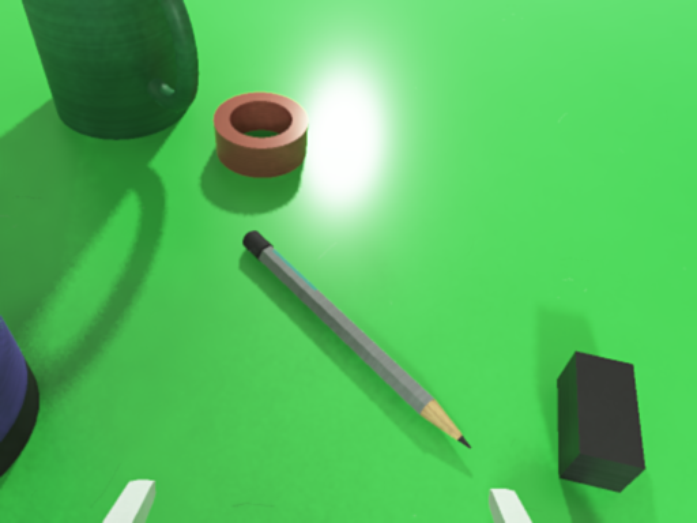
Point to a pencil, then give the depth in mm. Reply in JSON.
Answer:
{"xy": [351, 335], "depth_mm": 242}

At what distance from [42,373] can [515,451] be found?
17.7 centimetres

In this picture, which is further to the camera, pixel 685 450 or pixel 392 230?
pixel 392 230

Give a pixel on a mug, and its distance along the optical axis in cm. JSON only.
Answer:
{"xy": [116, 63], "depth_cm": 29.1}

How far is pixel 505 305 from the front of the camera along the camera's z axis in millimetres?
269

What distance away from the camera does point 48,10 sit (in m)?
0.272

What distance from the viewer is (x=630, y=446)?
0.678 feet

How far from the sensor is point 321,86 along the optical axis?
1.218 feet

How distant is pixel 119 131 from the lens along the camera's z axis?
0.318 m

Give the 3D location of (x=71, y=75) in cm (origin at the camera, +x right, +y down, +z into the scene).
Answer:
(-13.3, -9.0, 29.5)

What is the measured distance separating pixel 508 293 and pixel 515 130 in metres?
0.126

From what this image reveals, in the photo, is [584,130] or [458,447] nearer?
[458,447]

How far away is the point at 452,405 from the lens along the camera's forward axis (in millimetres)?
235

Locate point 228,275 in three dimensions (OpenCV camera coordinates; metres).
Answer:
(-0.053, 0.006, 0.268)

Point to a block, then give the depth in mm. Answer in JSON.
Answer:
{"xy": [599, 422], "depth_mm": 211}

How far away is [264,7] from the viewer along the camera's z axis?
1.414 feet

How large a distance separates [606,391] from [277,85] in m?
0.252

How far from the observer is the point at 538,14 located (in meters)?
0.459

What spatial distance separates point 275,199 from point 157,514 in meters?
0.155

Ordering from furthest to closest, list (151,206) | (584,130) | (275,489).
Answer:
(584,130), (151,206), (275,489)
